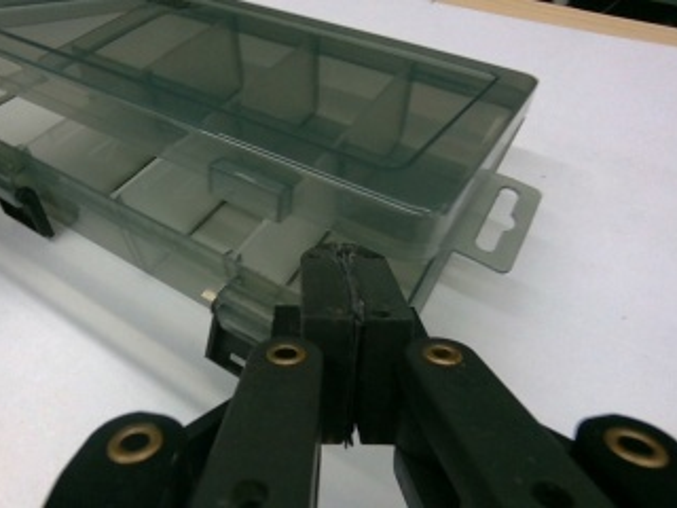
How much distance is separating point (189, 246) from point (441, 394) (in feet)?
0.301

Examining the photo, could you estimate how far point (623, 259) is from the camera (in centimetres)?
18.9

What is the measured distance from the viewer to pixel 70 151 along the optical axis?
0.581 feet

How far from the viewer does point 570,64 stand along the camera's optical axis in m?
0.287

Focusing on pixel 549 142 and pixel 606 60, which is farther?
pixel 606 60

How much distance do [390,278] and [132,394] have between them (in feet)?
0.330

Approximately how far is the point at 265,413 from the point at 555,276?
0.506 feet

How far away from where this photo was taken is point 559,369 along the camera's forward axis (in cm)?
15.6

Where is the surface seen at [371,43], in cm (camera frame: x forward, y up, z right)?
(20.5, 9.4, 1.4)

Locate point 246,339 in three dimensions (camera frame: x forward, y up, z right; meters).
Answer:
(0.132, -0.025, -0.027)

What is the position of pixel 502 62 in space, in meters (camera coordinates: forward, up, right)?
(0.288, 0.117, 0.099)

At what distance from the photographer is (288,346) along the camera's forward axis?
0.236 feet

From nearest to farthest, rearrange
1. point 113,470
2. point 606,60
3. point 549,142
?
point 113,470 < point 549,142 < point 606,60

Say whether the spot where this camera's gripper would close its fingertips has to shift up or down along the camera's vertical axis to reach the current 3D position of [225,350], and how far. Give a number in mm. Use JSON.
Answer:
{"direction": "down", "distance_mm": 24}

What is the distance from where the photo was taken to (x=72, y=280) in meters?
0.169

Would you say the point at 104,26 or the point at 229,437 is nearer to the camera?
the point at 229,437

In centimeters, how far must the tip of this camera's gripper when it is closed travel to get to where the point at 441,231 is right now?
3.4

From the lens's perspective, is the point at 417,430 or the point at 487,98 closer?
the point at 417,430

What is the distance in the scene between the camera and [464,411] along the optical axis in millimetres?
60

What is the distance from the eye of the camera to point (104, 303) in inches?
6.41

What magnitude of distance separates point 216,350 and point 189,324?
2.4 centimetres

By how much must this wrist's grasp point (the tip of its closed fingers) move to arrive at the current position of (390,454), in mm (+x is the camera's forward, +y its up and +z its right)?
(23, -52, 16)

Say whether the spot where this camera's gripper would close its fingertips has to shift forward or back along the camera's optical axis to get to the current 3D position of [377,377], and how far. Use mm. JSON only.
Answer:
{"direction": "back", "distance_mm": 36}

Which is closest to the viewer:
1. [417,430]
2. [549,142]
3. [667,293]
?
[417,430]

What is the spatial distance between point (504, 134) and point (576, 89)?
0.140 metres

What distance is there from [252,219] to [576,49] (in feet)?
0.789

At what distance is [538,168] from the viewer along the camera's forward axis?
0.222 meters
